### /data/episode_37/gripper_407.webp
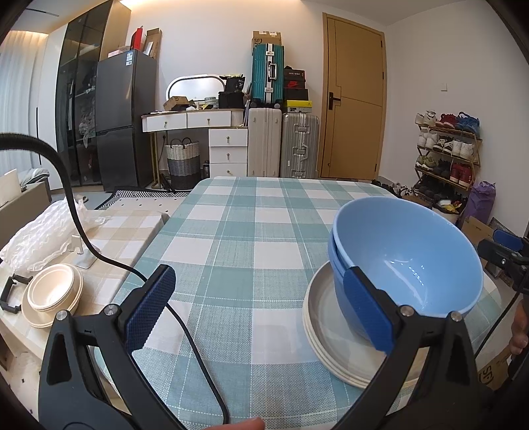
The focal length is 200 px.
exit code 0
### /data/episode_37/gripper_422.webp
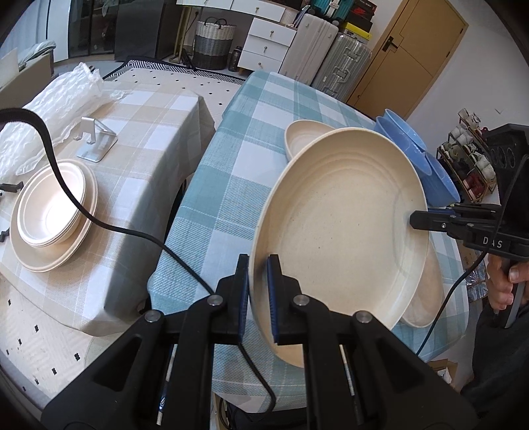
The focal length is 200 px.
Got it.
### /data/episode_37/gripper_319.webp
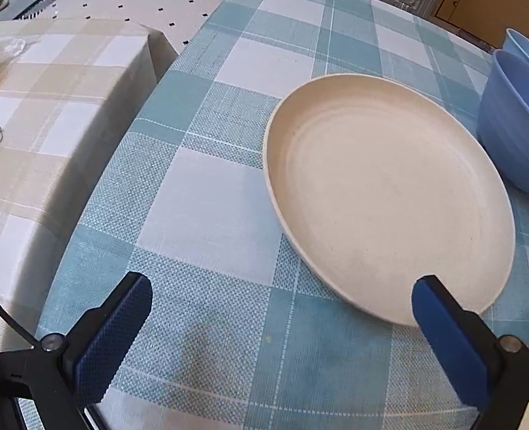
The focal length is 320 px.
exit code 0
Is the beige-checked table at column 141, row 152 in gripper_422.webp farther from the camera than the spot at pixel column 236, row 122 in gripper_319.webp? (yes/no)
Yes
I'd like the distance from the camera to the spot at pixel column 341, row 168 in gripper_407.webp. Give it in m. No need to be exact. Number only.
2.5
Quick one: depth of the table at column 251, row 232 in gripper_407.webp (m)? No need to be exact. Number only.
0.4
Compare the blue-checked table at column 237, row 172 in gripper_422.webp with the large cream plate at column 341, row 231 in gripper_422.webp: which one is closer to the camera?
large cream plate
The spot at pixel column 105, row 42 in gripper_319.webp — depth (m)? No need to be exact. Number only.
0.4
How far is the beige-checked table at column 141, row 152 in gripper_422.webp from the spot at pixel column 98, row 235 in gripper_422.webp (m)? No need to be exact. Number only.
0.2
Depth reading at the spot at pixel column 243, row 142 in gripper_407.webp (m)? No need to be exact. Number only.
1.9
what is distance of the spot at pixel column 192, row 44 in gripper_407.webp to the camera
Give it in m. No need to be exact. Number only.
1.6
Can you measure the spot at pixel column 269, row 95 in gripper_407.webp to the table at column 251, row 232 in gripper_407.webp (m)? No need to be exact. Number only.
1.8
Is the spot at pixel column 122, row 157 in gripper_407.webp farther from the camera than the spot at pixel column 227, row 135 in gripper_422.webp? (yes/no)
Yes
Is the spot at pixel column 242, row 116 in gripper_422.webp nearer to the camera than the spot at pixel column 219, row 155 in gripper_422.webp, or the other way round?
spot at pixel column 219, row 155 in gripper_422.webp
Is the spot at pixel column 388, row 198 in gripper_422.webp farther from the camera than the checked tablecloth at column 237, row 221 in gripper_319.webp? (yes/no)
No
